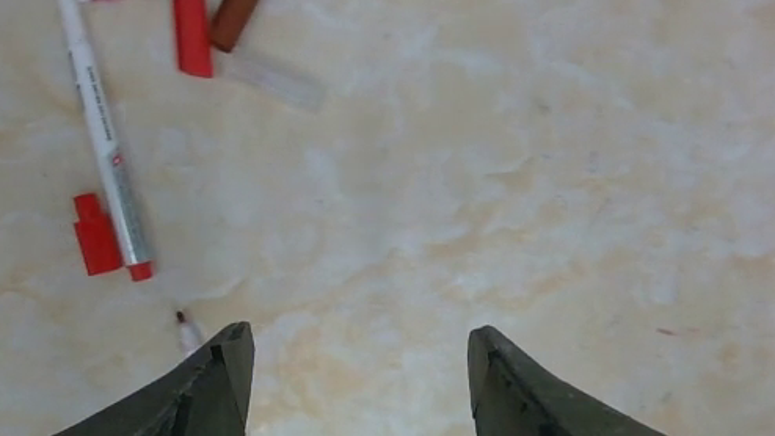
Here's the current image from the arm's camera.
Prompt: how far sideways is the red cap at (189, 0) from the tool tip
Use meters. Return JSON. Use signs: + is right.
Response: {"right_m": -0.073}

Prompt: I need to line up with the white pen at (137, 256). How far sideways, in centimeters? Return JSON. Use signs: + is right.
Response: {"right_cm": -9.6}

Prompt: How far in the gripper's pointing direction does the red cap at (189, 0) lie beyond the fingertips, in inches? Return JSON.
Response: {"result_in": 6.4}

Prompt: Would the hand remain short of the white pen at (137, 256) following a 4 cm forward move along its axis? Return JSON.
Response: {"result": true}

